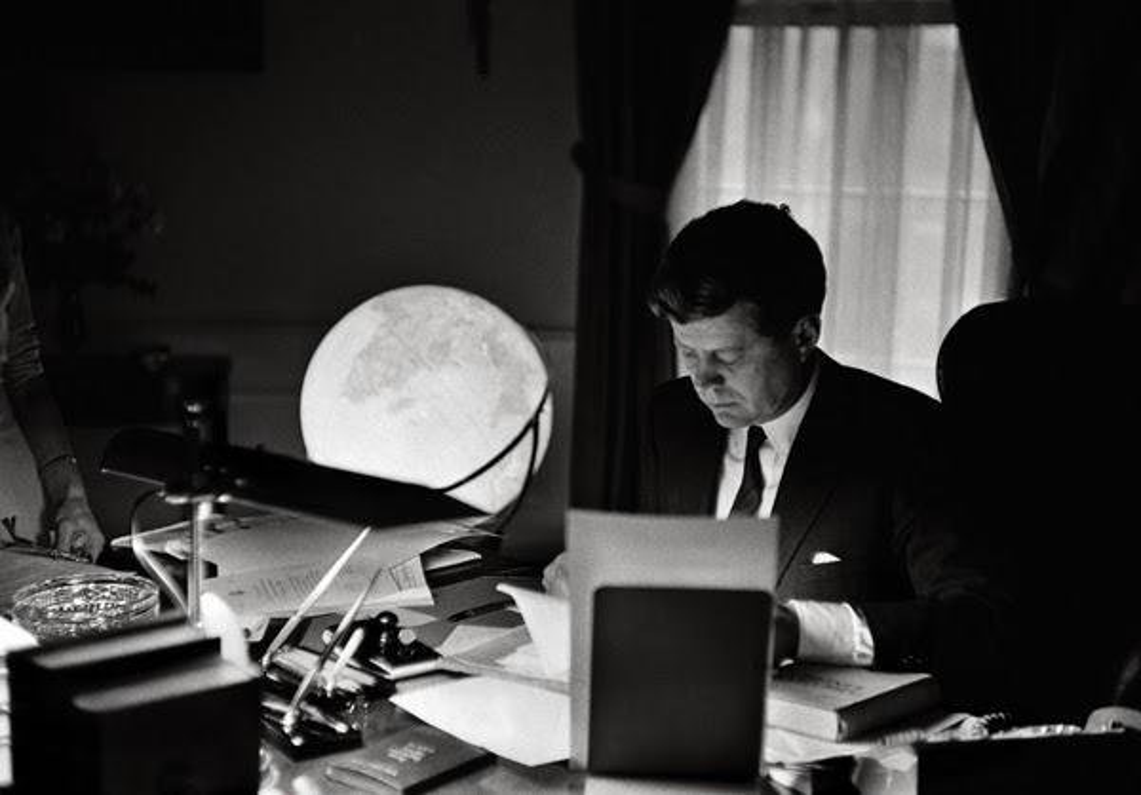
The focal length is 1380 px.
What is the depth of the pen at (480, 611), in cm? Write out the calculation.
Opposite edges: (448, 620), (513, 600)
Physical size across the line of sight ≈ 9.8 cm
Size in the image = √((513 - 448)² + (620 - 600)²) = 68 px
Depth = focal length · physical size / size in the image = 1380 · 9.8 / 68 = 198.9 cm
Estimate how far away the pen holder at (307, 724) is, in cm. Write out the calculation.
Opposite edges: (263, 679), (362, 744)
Physical size across the line of sight ≈ 13.2 cm
Size in the image = √((362 - 263)² + (744 - 679)²) = 118 px
Depth = focal length · physical size / size in the image = 1380 · 13.2 / 118 = 154.4 cm
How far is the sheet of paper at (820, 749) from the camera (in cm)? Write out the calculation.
Opposite edges: (765, 733), (968, 716)
Physical size across the line of sight ≈ 21.2 cm
Size in the image = √((968 - 765)² + (733 - 716)²) = 204 px
Depth = focal length · physical size / size in the image = 1380 · 21.2 / 204 = 143.4 cm
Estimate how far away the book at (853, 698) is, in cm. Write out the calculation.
Opposite edges: (768, 690), (939, 702)
Physical size across the line of sight ≈ 18.6 cm
Size in the image = √((939 - 768)² + (702 - 690)²) = 171 px
Depth = focal length · physical size / size in the image = 1380 · 18.6 / 171 = 150.1 cm
